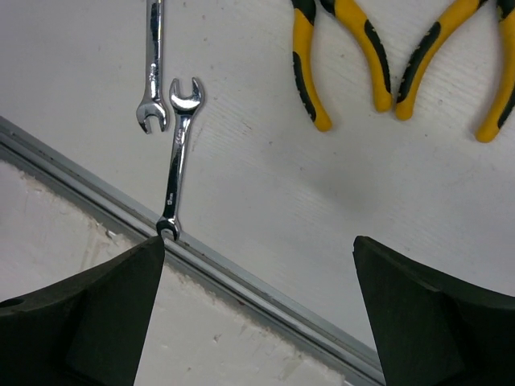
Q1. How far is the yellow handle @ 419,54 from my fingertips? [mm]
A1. Roughly 157 millimeters

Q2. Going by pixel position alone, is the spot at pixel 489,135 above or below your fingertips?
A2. Above

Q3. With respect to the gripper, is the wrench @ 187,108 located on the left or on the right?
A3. Left

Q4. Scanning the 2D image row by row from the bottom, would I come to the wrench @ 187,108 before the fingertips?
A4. No

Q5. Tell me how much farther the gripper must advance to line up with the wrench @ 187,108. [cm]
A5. Roughly 14.4 centimeters

